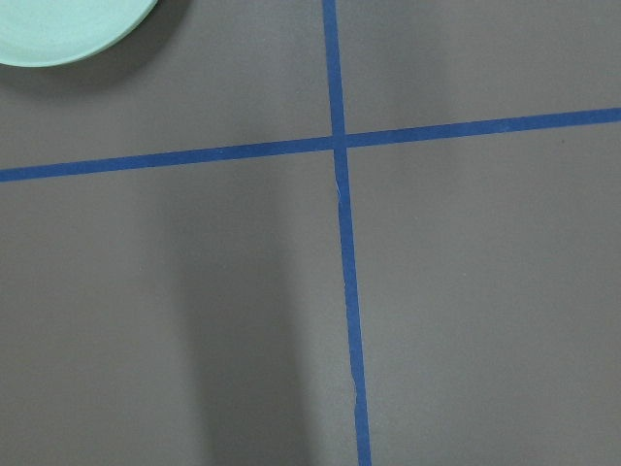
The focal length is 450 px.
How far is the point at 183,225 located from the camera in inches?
14.05

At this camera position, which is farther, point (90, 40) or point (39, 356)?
point (39, 356)

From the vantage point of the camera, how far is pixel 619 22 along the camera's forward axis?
324 millimetres

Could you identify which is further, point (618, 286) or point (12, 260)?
point (12, 260)

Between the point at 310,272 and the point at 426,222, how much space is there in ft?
0.320

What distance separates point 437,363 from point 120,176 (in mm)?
290

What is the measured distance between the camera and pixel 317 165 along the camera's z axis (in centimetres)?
34.6

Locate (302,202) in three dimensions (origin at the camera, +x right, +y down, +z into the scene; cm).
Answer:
(-0.7, -2.3, 34.9)

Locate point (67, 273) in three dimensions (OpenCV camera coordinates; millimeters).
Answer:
(-199, 34, 366)

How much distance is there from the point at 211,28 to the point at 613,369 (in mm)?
404

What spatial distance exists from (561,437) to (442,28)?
0.325 metres

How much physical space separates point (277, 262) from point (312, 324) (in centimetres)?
5.7

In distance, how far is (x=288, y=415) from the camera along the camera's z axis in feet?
1.178

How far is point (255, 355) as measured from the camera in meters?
0.359

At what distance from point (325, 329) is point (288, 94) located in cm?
18.5

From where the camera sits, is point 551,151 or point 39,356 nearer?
point 551,151

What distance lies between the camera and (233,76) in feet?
1.138

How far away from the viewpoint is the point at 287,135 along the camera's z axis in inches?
13.64

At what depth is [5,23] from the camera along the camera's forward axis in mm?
347

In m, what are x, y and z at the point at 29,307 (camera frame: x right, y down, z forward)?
(-0.233, 0.063, 0.370)

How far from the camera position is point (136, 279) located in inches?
14.26
